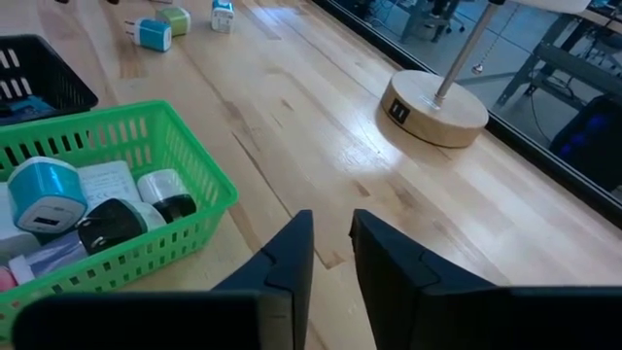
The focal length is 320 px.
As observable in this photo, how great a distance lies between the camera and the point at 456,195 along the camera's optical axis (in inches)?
13.35

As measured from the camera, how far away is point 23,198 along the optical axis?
16.9 cm

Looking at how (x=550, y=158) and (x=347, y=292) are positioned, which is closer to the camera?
(x=347, y=292)

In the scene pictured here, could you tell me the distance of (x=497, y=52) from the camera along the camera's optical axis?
3299 millimetres

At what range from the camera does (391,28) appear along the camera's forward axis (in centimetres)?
344.1

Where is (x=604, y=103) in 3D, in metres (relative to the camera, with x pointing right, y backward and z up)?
(2.004, -2.134, 0.468)

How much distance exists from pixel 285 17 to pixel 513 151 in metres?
0.449

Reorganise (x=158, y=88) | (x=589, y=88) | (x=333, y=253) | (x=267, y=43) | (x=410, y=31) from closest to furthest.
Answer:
(x=333, y=253) → (x=158, y=88) → (x=267, y=43) → (x=589, y=88) → (x=410, y=31)

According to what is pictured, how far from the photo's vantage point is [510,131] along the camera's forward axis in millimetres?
445

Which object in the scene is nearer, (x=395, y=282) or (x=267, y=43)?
(x=395, y=282)

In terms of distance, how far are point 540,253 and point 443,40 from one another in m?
3.994

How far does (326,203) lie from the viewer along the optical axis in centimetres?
28.4

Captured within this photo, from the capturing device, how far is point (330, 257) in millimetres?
246

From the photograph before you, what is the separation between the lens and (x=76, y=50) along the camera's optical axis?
0.354 metres

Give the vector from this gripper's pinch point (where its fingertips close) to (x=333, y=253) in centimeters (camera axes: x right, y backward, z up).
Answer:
(0.9, -14.0, -4.5)

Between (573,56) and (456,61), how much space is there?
292.8cm

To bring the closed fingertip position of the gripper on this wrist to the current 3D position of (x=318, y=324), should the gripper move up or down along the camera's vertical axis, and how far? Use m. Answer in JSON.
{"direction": "down", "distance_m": 0.081}

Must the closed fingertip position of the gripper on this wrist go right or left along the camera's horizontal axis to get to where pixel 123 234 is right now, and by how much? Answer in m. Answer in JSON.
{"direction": "left", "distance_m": 0.106}

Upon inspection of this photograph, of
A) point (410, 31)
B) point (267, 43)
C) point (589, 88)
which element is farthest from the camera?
point (410, 31)

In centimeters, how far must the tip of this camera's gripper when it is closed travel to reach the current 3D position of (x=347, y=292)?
13.8

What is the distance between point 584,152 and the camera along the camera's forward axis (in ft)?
7.381

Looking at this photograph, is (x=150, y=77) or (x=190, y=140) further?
(x=150, y=77)

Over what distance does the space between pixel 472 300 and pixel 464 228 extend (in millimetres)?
294

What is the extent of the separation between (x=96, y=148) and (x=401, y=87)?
0.350 meters

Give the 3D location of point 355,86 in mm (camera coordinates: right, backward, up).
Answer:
(67, -461, 126)

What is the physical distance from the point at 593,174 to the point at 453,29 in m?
2.157

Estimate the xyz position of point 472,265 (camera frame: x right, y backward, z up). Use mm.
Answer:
(143, -275, -81)
